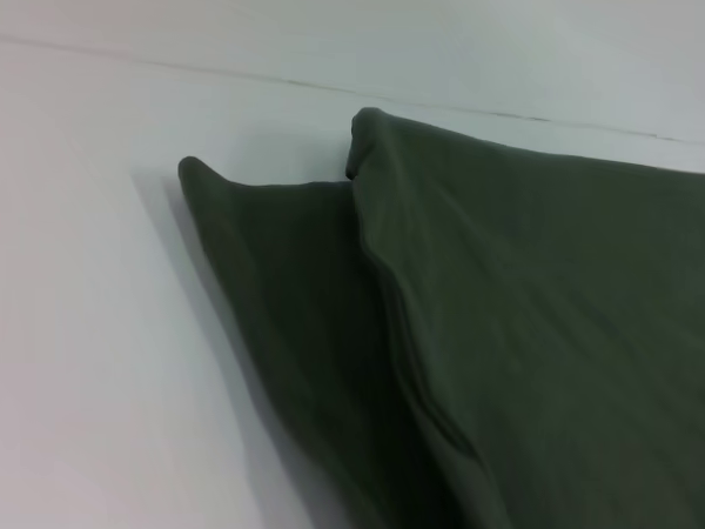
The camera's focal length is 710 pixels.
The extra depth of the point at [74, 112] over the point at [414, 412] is 3.9 centimetres.
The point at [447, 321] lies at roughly 29.0 centimetres from the camera.
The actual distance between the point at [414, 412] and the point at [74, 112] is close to 17.7 centimetres.
